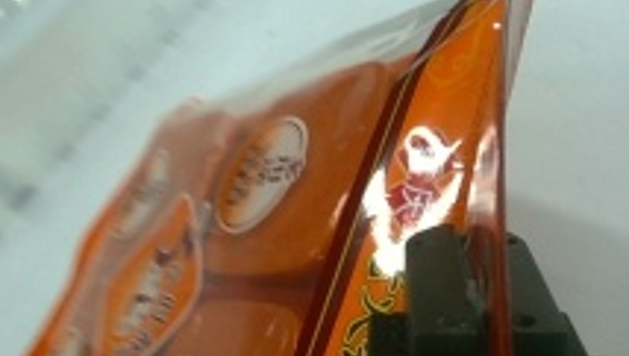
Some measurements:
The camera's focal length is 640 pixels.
Question: Tell me if the surface at 454,298 is farther away than the surface at 30,142. Answer yes or no.
Answer: no

Question: The surface at 24,148 vs the surface at 606,322: is the first one farther from the camera? Answer yes or no.
Answer: yes

Question: Depth reading at the surface at 565,80 (cm)? Reply in plain English.
Answer: The picture puts the surface at 565,80 at a depth of 23.6 centimeters.

Question: does the surface at 436,278 sit closer to the lens than the surface at 77,260 does
Answer yes or no.
Answer: yes

Question: I'd like to know the distance between the surface at 454,298 and the surface at 436,278. Use cm. Reply in plain English.
Answer: The surface at 436,278 lies at a distance from the surface at 454,298 of about 0.7 centimeters.

